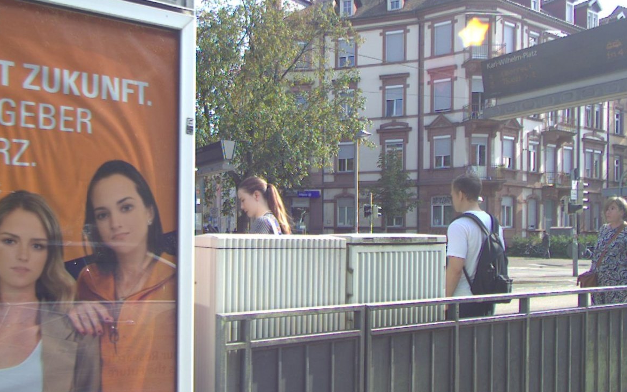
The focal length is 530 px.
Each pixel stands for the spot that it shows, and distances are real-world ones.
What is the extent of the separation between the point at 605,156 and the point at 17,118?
48.8 metres

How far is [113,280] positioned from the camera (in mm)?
1987

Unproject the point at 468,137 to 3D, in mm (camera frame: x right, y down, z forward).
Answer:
(9802, -3597, 35819)

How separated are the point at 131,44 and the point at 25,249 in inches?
34.9

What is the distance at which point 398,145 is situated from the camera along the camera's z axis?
123ft

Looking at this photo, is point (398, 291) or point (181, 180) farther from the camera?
point (398, 291)

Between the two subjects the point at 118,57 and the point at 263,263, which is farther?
the point at 263,263

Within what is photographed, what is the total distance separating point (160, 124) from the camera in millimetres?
2174

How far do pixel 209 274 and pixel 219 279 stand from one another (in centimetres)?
6

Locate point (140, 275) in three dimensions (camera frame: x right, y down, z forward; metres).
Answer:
(-0.70, 0.31, 2.05)

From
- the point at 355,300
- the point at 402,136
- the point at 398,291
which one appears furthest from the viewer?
the point at 402,136

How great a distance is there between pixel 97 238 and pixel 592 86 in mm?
4896

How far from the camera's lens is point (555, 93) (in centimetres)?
548

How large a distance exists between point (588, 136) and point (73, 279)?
45.8 m

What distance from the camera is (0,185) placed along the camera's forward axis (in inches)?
70.4

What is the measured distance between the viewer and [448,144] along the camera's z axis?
35.9 meters

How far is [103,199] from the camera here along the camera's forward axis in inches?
78.8

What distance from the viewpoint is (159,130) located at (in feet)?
7.08

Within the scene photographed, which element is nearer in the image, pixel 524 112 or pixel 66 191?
pixel 66 191

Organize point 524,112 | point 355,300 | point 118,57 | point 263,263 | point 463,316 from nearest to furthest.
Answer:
1. point 118,57
2. point 263,263
3. point 355,300
4. point 463,316
5. point 524,112

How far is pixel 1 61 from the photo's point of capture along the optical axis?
5.93ft

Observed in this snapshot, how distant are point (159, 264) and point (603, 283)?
5124mm

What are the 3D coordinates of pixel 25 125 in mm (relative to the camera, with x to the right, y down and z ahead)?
(-1059, -251, 1846)
